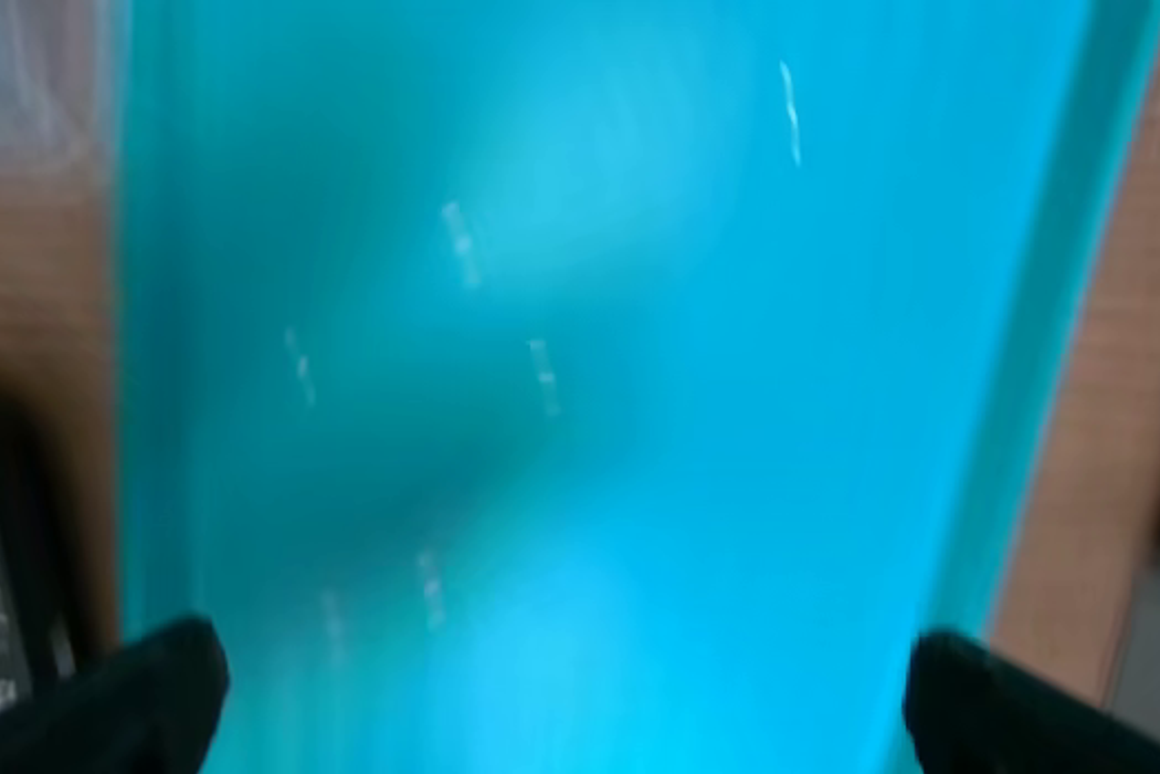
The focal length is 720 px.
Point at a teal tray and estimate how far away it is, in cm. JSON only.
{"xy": [602, 275], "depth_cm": 22.6}
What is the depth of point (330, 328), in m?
0.216
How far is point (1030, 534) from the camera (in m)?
0.297
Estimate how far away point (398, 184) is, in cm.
20.7
